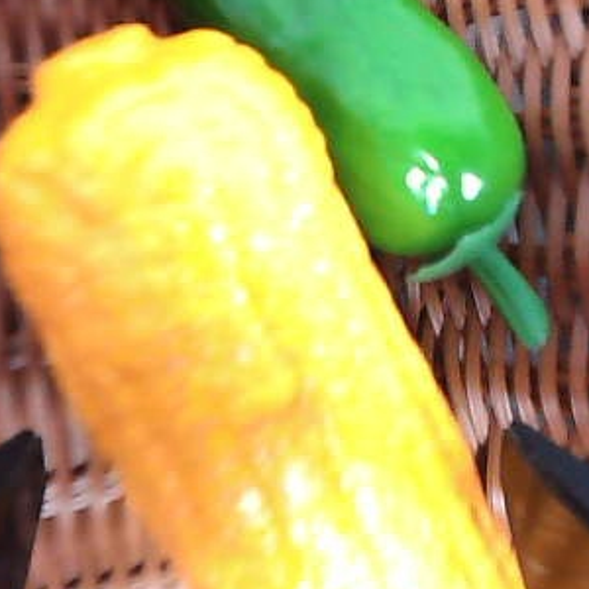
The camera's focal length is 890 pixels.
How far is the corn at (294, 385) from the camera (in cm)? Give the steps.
Actual span: about 4.4 cm
Opposite edges: (115, 471), (406, 333)
Apparent span = sqrt((406 - 115)^2 + (471 - 333)^2) = 322 px
Distance = focal length * actual span / apparent span = 890 * 4.4 / 322 = 12.2 cm
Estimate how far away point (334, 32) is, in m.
0.13
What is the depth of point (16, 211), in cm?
11.2
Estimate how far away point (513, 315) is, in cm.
14.0
